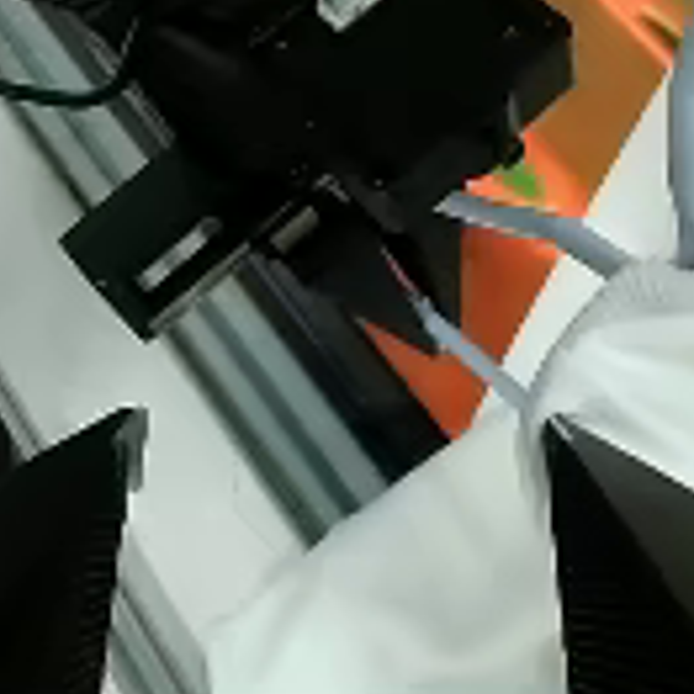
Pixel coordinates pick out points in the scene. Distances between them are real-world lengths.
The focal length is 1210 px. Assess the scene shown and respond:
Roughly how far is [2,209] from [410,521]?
298 millimetres

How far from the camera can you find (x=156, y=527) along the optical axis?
55.7 centimetres

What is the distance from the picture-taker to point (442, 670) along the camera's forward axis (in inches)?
18.37

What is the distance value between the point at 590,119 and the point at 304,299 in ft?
0.498

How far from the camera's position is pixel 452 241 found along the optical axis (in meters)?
0.369

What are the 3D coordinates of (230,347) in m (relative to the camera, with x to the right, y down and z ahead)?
(-0.055, 0.000, 0.571)

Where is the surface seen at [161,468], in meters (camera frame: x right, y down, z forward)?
(-0.086, 0.057, 0.563)

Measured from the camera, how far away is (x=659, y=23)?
533 millimetres

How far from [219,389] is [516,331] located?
147 mm

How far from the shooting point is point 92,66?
0.638 metres

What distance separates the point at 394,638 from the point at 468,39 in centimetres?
30.7

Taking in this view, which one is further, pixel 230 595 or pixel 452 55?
pixel 230 595

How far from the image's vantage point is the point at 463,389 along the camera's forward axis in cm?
51.7

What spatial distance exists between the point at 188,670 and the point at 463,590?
135mm

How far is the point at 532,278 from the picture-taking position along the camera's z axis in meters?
0.509

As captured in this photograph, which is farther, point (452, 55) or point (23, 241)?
point (23, 241)

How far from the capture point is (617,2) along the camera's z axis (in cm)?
54.3

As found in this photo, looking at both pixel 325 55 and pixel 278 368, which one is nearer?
pixel 325 55

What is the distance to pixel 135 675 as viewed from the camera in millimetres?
544

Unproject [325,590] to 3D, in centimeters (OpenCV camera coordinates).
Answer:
(-0.8, 9.7, 48.7)

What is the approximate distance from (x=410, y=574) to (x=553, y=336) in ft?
0.367
